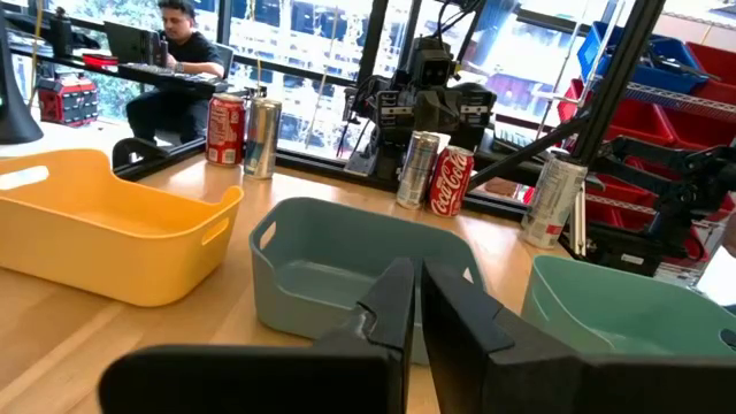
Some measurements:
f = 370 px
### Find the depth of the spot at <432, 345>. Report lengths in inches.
3.4 in.

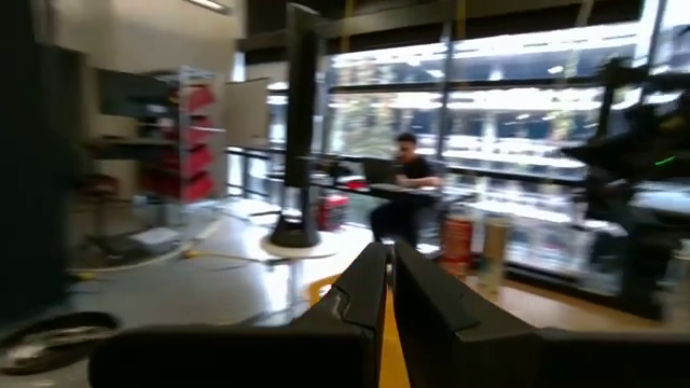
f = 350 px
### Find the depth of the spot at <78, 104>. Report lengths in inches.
146.5 in.

